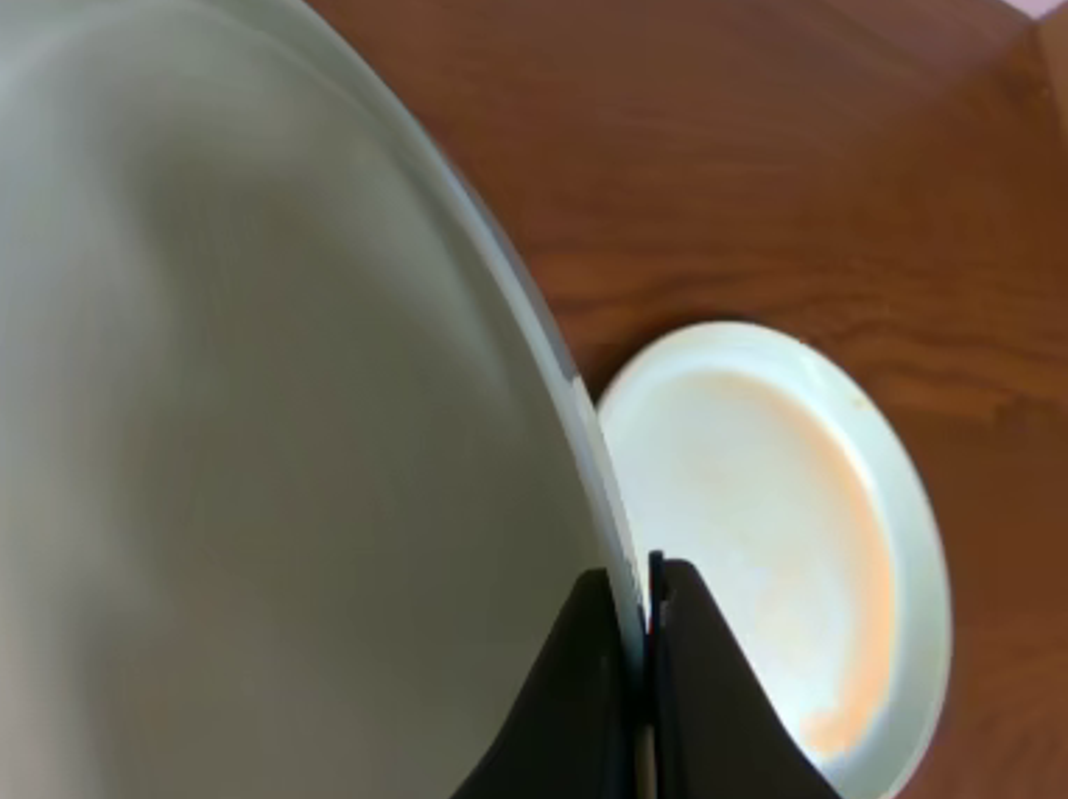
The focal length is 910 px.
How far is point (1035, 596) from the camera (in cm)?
45.6
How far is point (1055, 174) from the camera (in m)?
0.653
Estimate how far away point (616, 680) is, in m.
0.071
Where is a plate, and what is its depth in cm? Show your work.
Pixel: (773, 493)
Edges: (641, 352), (944, 699)
Apparent size = sqrt((944 - 641)^2 + (699 - 352)^2) = 461 px
Real size: about 18.8 cm
Distance = focal length * real size / apparent size = 910 * 18.8 / 461 = 37.1 cm
